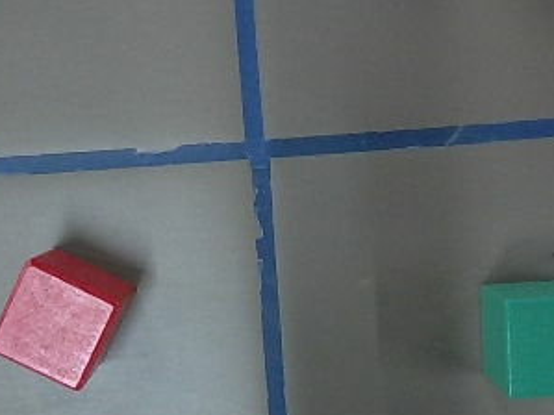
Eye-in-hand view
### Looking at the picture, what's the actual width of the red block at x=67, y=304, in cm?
I'd say 5.0 centimeters.

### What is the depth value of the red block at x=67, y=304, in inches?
It's roughly 16.0 inches from the lens.

